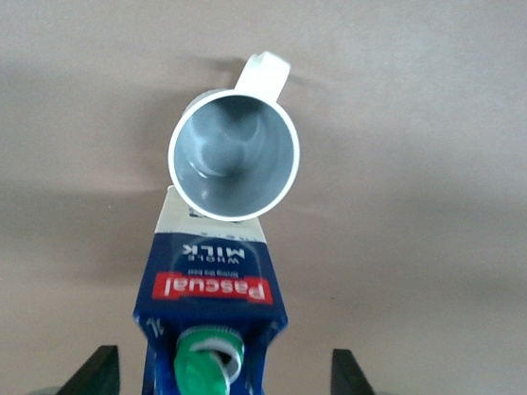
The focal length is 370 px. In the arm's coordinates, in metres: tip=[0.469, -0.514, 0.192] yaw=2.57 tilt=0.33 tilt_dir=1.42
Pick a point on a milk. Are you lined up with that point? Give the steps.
Milk: pixel (207, 332)
Spot straight below the gripper: (225, 369)
Gap right in the image ~ -0.006 m
Gap up in the image ~ 0.022 m
Image right, in the arm's axes = (cos(yaw), sin(yaw)) = (cos(2.57), sin(2.57)) = (-0.841, 0.541)
Image up, in the arm's axes = (-sin(yaw), cos(yaw)) = (-0.541, -0.841)
Move = gap right * image right + gap up * image up = -0.006 * (-0.841, 0.541) + 0.022 * (-0.541, -0.841) = (-0.007, -0.022) m
Goal = tip + move = (0.469, -0.514) + (-0.007, -0.022) = (0.462, -0.536) m
Distance to move = sqrt((-0.007)**2 + (-0.022)**2) = 0.023 m
Lined up (within 0.02 m)? 0.023 >= 0.02, so no
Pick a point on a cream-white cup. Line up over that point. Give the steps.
Cream-white cup: pixel (234, 153)
Spot straight below the gripper: (225, 369)
Gap right in the image ~ 0.026 m
Gap up in the image ~ 0.061 m
Image right, in the arm's axes = (cos(yaw), sin(yaw)) = (cos(2.57), sin(2.57)) = (-0.841, 0.541)
Image up, in the arm's axes = (-sin(yaw), cos(yaw)) = (-0.541, -0.841)
Move = gap right * image right + gap up * image up = 0.026 * (-0.841, 0.541) + 0.061 * (-0.541, -0.841) = (-0.055, -0.037) m
Goal = tip + move = (0.469, -0.514) + (-0.055, -0.037) = (0.414, -0.551) m
Distance to move = sqrt((-0.055)**2 + (-0.037)**2) = 0.066 m
Lined up already (within 0.02 m)? 0.066 >= 0.02, so no
